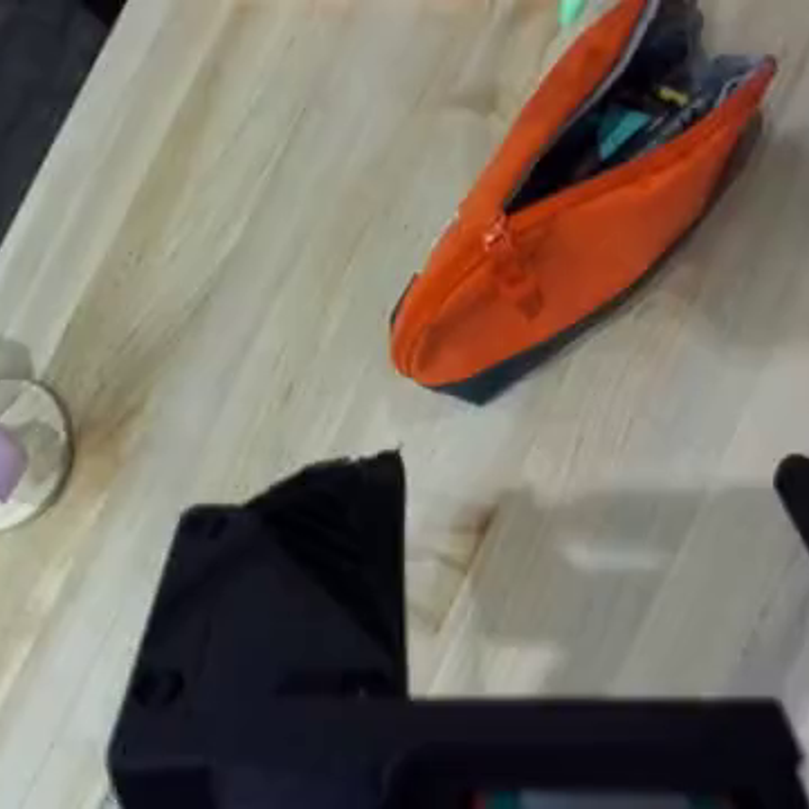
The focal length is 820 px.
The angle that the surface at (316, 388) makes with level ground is 0 degrees.
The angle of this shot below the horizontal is 69 degrees.
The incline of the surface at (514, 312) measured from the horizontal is 72 degrees.
